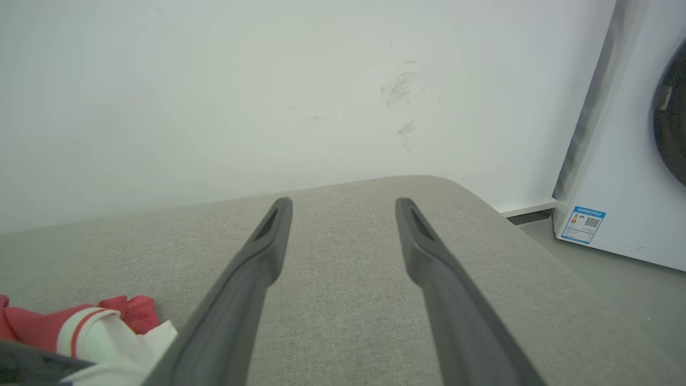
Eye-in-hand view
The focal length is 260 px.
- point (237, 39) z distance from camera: 480 mm
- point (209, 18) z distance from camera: 457 mm
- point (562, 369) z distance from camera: 179 mm
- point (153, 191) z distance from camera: 573 mm
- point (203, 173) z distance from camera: 578 mm
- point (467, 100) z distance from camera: 630 mm
